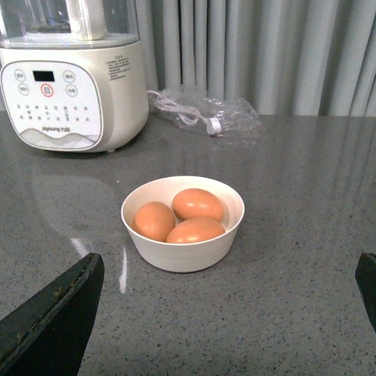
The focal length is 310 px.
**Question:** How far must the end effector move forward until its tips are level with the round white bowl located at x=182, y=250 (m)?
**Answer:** 0.125 m

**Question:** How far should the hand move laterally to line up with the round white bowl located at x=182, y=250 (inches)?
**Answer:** Left: 0.9 in

